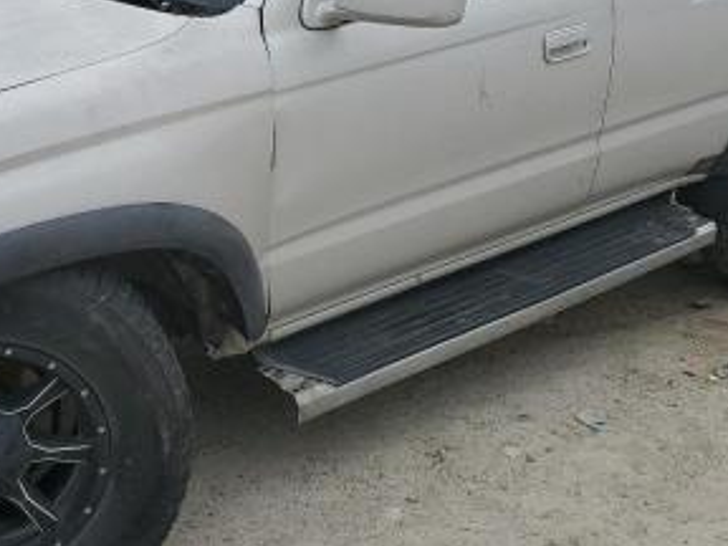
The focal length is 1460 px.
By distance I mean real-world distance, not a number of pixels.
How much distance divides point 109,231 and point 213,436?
1.32 metres

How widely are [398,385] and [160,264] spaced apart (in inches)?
54.9

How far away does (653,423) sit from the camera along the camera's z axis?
4407 millimetres

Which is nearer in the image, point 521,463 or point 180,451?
point 180,451

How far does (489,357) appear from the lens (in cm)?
479

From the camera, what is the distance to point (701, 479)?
13.4 feet

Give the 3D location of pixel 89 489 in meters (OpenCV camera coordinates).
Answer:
(-0.61, 0.48, 3.23)

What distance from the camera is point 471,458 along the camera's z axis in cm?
413

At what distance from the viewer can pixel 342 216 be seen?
3.57 meters

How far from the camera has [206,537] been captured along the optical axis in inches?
145

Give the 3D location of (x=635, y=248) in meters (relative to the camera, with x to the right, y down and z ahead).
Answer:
(0.82, -0.08, 4.55)

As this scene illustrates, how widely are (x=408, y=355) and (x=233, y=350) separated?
473 mm

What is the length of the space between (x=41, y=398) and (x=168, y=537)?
25.7 inches

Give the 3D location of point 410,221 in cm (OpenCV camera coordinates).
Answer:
(12, -13, 377)

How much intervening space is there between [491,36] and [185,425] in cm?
129

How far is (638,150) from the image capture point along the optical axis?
14.5ft

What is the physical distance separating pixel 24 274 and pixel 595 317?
108 inches

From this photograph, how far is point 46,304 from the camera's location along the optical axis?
3.01 metres

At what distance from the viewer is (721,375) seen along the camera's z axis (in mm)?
4754
